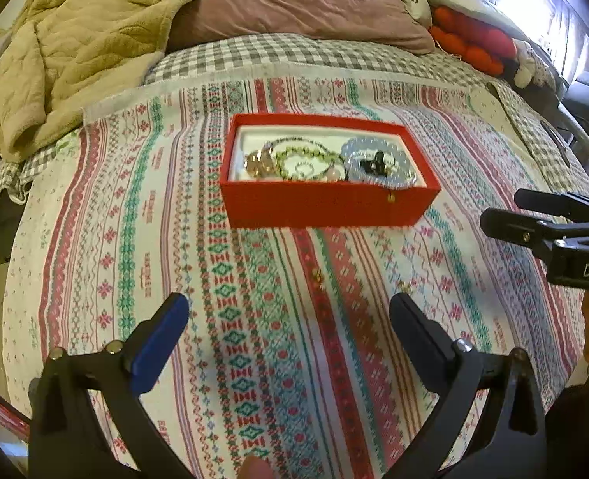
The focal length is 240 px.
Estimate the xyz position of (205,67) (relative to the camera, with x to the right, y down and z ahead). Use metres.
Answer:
(-0.143, -0.277, 0.294)

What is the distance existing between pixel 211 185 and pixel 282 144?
0.080m

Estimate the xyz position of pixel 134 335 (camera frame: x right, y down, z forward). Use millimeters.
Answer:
(-58, 36, 68)

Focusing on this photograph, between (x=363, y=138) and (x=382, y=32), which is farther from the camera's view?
(x=382, y=32)

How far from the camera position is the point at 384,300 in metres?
0.177

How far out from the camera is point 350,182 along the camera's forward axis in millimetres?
161

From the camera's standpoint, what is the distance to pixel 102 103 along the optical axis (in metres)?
0.236

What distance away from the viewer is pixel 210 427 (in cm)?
11.9

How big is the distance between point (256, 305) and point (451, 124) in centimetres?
40.7

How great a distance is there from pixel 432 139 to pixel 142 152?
394 mm

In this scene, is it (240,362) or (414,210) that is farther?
(414,210)

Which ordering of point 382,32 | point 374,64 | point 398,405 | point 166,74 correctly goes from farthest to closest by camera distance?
point 382,32 > point 374,64 > point 166,74 > point 398,405

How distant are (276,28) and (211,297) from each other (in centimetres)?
59.3

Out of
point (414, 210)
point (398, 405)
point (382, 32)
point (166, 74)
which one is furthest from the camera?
point (382, 32)

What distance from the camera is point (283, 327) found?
162 millimetres

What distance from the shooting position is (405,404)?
0.134 meters

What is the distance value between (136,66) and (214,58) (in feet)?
0.530

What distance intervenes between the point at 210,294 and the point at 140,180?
0.156 m

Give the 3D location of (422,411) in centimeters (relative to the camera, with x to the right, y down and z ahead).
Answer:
(9.8, 13.3, 12.9)

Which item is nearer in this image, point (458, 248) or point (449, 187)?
point (458, 248)

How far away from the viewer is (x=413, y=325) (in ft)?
0.273

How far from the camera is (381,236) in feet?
0.664

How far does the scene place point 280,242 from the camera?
194mm
